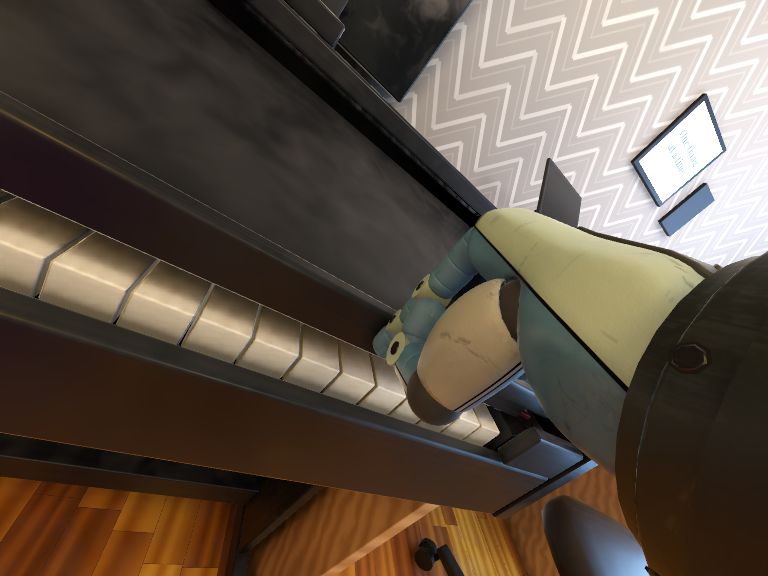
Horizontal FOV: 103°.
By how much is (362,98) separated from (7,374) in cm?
26.4

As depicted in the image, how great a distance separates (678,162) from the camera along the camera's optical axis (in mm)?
708

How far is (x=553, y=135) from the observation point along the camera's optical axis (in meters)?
0.631

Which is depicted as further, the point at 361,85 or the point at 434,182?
the point at 434,182

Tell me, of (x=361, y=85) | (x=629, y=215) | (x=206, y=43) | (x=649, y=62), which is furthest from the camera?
(x=629, y=215)

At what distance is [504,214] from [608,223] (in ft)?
2.889

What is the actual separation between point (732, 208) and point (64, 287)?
1.301 m

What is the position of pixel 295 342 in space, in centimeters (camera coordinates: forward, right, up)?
(15.0, -4.3, -2.7)

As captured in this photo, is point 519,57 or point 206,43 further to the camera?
point 519,57

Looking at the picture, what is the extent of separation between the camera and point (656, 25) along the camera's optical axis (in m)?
0.553

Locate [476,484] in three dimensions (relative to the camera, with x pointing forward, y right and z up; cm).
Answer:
(22.7, 6.9, -14.6)

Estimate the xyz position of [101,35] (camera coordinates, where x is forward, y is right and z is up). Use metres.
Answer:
(0.128, -0.119, 0.106)

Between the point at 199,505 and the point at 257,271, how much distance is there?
766 millimetres

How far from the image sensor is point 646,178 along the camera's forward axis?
2.351ft

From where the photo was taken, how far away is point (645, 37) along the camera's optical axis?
0.561m

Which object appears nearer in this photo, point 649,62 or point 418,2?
point 418,2

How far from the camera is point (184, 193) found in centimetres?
11.0

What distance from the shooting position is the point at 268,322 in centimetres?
14.8

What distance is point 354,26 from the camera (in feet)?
1.462

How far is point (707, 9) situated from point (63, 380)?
99.1 cm

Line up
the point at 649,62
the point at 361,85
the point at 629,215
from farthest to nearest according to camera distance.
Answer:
1. the point at 629,215
2. the point at 649,62
3. the point at 361,85

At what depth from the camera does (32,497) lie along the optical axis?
50.2 cm

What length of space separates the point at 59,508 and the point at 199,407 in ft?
2.237
